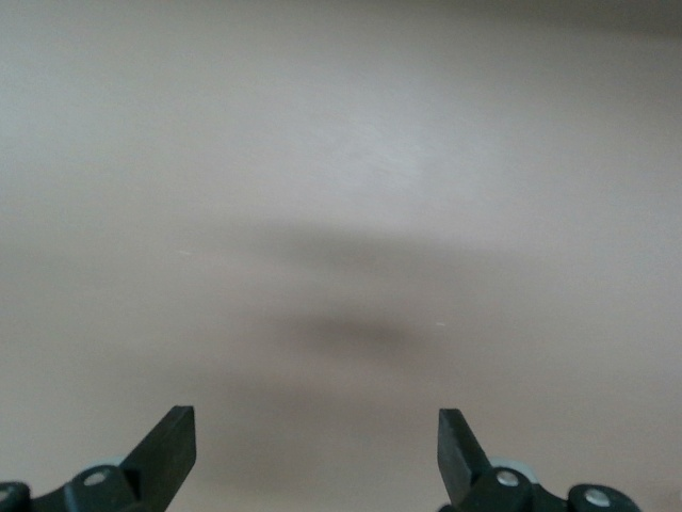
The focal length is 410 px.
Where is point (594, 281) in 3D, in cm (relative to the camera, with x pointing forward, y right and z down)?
(40.8, 24.8, 2.0)

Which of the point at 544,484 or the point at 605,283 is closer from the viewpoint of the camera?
the point at 605,283

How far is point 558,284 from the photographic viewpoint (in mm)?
411

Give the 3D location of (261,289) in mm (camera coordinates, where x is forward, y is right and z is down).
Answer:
(433, -87, 30)

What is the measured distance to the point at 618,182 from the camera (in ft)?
1.282

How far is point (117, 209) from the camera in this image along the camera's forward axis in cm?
43.0

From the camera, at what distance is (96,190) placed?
42.8 centimetres

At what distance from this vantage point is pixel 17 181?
0.432m

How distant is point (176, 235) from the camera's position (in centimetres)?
43.0

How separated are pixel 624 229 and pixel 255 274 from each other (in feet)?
1.212

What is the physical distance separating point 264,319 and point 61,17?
0.359 m

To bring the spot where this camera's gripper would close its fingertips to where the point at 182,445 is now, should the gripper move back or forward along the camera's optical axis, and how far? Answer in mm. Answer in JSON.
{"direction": "back", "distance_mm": 25}

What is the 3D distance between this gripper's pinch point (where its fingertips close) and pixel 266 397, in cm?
31.1

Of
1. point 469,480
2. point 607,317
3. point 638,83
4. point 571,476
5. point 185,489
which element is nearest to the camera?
point 469,480

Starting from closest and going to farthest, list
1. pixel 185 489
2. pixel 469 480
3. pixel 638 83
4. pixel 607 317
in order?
1. pixel 469 480
2. pixel 638 83
3. pixel 607 317
4. pixel 185 489

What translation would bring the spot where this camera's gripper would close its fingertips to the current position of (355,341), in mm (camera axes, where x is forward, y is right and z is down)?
(272, 22, 23)

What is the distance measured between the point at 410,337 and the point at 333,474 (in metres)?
0.183

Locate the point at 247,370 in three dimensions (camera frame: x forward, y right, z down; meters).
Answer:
(0.449, -0.105, 0.120)

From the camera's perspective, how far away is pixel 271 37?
39.2cm

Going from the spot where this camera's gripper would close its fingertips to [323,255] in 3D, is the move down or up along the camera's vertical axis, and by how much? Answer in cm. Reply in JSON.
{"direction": "up", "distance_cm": 6.7}

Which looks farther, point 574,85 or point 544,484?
point 544,484

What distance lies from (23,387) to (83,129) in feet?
0.995

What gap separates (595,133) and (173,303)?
1.492 ft

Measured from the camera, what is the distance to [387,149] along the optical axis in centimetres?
40.1

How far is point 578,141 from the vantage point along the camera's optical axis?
387 millimetres

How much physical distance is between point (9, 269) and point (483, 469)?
1.740ft
